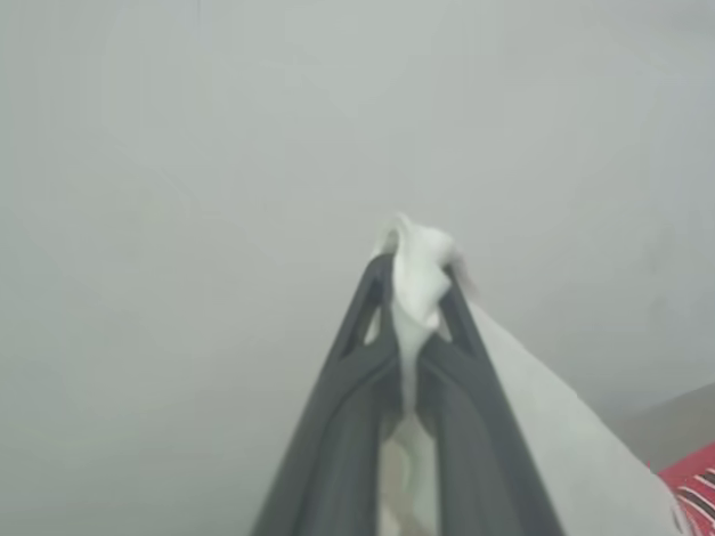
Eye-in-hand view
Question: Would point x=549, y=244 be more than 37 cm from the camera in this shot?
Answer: Yep

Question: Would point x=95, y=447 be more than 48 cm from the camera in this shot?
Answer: Yep

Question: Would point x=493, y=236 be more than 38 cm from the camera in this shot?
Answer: Yep

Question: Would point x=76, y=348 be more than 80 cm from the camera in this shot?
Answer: Nope

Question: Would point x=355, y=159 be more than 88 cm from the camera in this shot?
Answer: Nope

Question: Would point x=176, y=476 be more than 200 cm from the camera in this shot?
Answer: Nope

